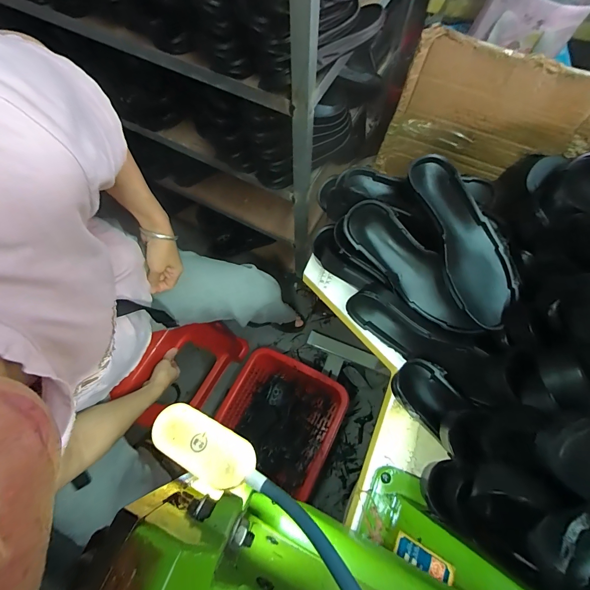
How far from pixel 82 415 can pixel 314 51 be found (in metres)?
0.667

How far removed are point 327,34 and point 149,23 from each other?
31.0cm

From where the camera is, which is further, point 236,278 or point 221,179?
point 221,179

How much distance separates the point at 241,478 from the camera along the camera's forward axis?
7.92 inches

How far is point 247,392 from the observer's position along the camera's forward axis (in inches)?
43.11

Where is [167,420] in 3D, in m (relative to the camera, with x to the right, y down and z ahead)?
(-0.093, 0.091, 0.231)

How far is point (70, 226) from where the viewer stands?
0.620 feet

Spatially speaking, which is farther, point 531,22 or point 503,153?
point 531,22

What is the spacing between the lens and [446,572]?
0.325m

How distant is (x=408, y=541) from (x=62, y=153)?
48.9cm

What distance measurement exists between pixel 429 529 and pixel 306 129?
0.611 meters

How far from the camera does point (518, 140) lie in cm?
49.6

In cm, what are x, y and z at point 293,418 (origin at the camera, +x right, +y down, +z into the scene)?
(-0.6, 42.7, 109.9)

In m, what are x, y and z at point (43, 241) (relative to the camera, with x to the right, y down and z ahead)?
(-0.138, -0.029, 0.175)

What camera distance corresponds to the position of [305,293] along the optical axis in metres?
1.282

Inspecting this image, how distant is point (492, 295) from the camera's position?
0.438 m

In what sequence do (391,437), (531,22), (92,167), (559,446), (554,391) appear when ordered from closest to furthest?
(92,167) < (559,446) < (554,391) < (391,437) < (531,22)

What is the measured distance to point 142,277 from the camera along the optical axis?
50.0cm

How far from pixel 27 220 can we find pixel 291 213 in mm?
884

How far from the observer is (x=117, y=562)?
139mm

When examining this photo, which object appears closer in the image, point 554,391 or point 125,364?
point 554,391

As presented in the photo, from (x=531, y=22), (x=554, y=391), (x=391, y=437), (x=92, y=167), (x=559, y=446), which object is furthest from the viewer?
(x=531, y=22)

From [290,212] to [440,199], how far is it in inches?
23.18
